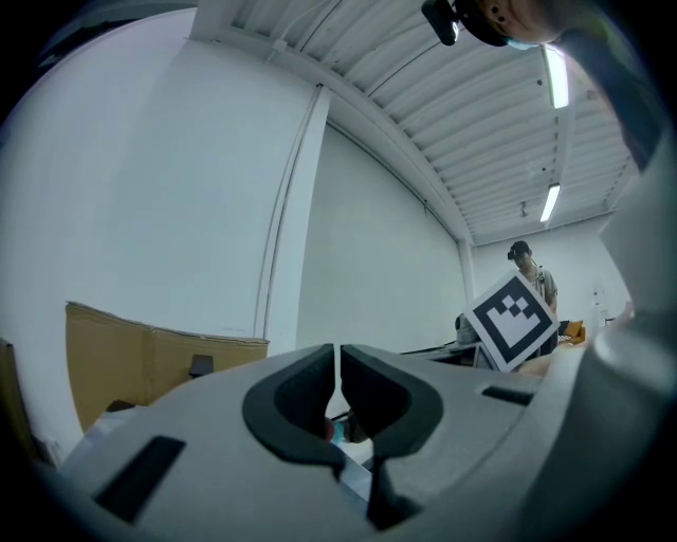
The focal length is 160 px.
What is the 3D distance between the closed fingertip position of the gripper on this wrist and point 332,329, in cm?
75.9

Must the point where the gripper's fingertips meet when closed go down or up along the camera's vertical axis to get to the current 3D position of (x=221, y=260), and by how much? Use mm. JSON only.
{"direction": "up", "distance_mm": 78}

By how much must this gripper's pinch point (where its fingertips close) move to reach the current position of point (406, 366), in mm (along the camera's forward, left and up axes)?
(-38, -27, 3)

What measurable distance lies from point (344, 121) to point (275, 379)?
181.6 cm

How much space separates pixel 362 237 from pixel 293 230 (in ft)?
2.223

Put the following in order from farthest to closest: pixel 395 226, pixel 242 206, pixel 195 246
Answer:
pixel 395 226, pixel 242 206, pixel 195 246

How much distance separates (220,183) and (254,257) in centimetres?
28.2

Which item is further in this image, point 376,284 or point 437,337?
point 437,337

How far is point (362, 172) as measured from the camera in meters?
1.329

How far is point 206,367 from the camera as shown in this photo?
0.730 ft

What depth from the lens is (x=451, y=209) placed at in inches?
99.24

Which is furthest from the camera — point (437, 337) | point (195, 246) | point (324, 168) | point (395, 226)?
point (437, 337)

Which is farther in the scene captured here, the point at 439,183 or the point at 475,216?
the point at 475,216

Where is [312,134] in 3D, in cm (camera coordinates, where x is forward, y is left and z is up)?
(68.6, 13.5, 70.6)

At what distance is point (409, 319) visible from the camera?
1.328 meters

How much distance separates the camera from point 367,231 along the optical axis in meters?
1.178

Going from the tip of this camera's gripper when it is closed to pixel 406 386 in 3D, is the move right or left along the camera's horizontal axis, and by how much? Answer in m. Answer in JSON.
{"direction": "right", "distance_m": 0.021}

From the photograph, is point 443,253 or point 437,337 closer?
point 437,337

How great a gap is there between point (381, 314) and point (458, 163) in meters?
2.485

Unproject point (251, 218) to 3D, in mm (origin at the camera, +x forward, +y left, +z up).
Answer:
(474, 286, 167)

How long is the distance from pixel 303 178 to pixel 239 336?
0.617m

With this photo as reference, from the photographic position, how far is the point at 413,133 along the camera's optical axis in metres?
1.513

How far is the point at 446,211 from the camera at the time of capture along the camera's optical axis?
96.28 inches

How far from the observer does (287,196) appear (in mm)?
550

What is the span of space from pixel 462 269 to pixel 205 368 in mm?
4312

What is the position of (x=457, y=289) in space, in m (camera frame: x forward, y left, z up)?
(2.593, -2.247, -0.381)

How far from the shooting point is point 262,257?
478mm
